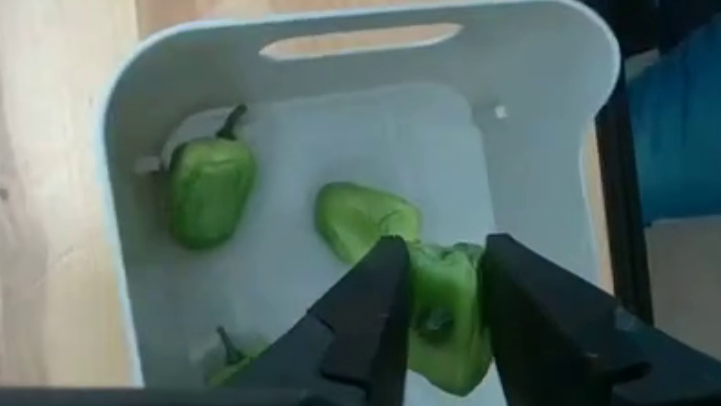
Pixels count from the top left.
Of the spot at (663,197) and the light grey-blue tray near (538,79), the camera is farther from the spot at (663,197).
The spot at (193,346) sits 20.4 centimetres from the camera.
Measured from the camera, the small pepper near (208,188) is 18.7 centimetres away.
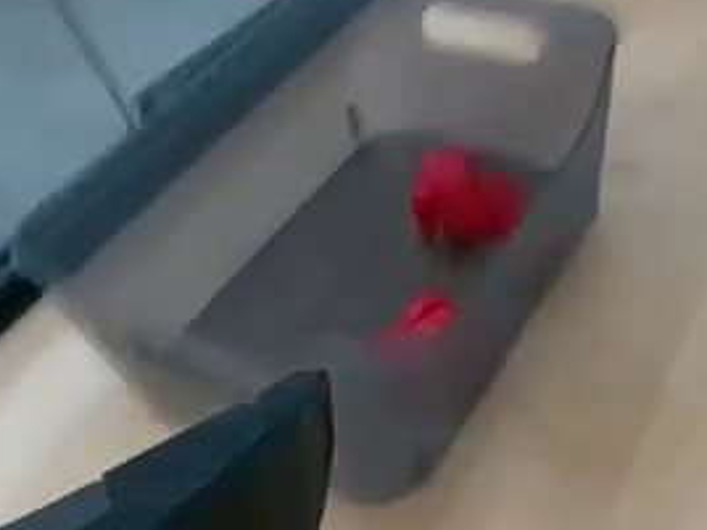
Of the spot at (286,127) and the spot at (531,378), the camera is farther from the spot at (286,127).
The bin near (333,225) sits 38.0 centimetres from the camera.
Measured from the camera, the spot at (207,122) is 33.9 centimetres away.
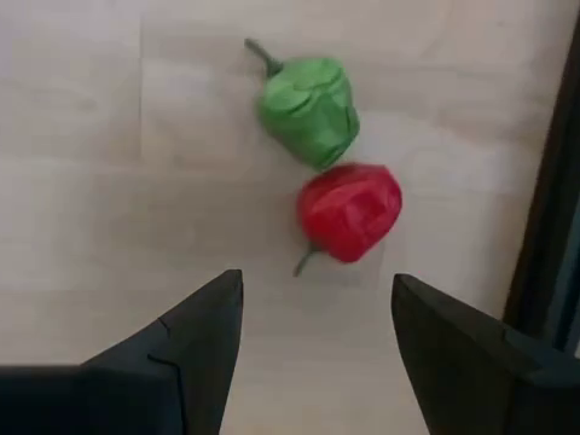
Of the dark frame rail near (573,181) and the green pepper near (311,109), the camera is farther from the dark frame rail.
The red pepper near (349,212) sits 12.5 centimetres from the camera.
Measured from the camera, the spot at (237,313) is 9.4 centimetres away.
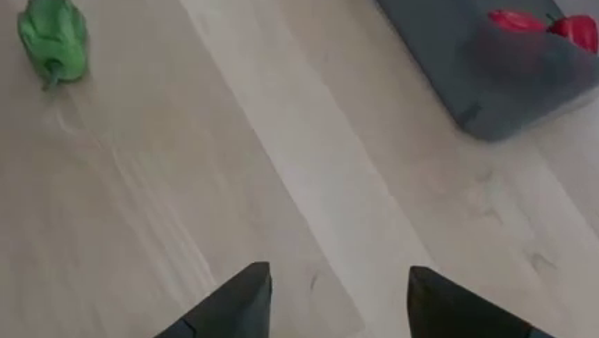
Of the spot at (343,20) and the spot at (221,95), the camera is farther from the spot at (343,20).
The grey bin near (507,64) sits 19.7 centimetres from the camera.
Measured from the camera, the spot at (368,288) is 19.7 centimetres away.
